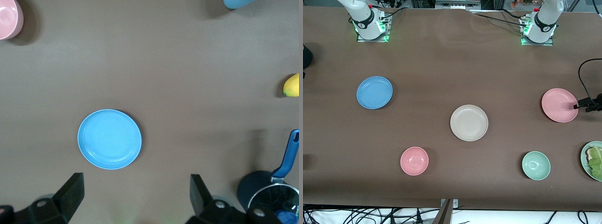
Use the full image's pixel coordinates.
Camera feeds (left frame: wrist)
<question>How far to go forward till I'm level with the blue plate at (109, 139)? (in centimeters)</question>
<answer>40.9</answer>
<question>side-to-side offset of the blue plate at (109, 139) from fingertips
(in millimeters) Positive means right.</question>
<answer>-118</answer>
